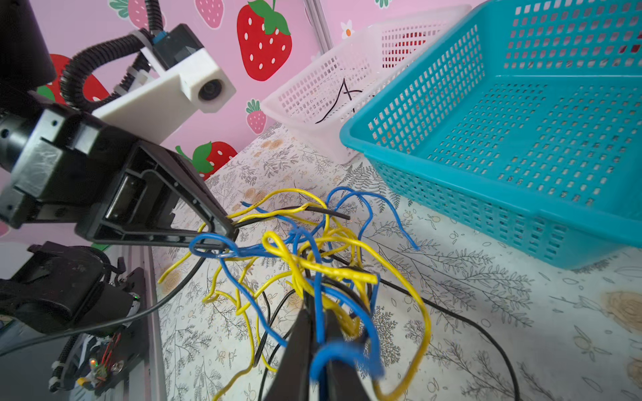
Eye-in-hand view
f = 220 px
How much do I need to move up or down, in my own frame, to center the gripper on the teal basket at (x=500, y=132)?
[A] up: 2.2 cm
[B] down: 2.2 cm
Answer:
A
how far forward along the gripper's axis is the teal basket relative to the finger tips
[A] 41.5 cm
[B] 24.2 cm
Answer:
B
Compute the lateral displacement of the teal basket from the center of the fingertips.
[A] right: 25.1 cm
[B] left: 25.1 cm
Answer:
A
